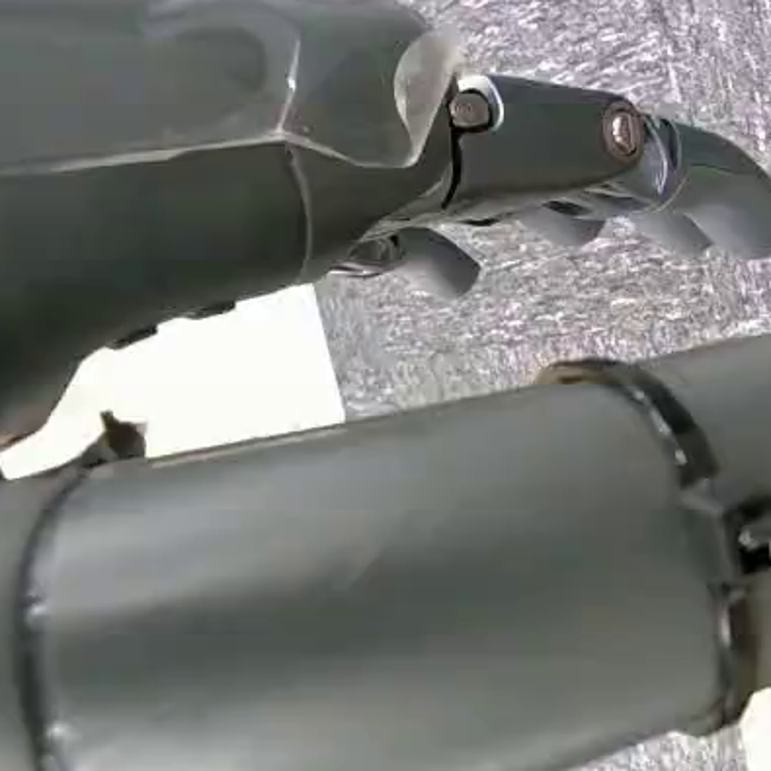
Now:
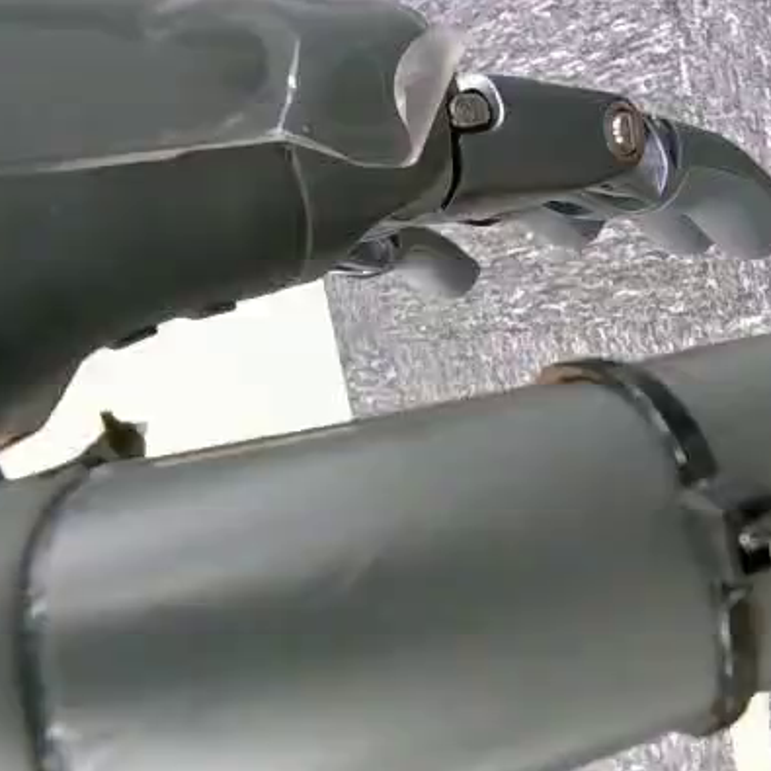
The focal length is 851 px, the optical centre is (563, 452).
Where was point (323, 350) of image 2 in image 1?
[318, 369]
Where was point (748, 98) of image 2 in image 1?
[738, 103]
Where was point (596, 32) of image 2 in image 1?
[583, 42]
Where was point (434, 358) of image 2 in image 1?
[430, 373]
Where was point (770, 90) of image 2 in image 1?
[760, 94]
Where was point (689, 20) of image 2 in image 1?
[677, 27]
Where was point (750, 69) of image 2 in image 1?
[740, 74]
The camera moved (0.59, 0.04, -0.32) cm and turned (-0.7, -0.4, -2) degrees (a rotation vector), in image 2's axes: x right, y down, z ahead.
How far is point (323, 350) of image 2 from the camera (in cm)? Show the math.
In image 1: (318, 369)
Lens distortion: small
Without the rotation = (318, 369) rotated by (0.7, 0.4, 2) degrees = (327, 350)
Disparity in x = 327 − 323 = 4 px, too small to triangulate
Estimated depth ≈ 102.4 cm
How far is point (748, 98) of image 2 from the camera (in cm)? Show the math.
In image 1: (738, 103)
Lens distortion: small
Without the rotation = (738, 103) rotated by (0.7, 0.4, 2) degrees = (757, 97)
Disparity in x = 757 − 748 = 9 px, too small to triangulate
Estimated depth ≈ 62.5 cm
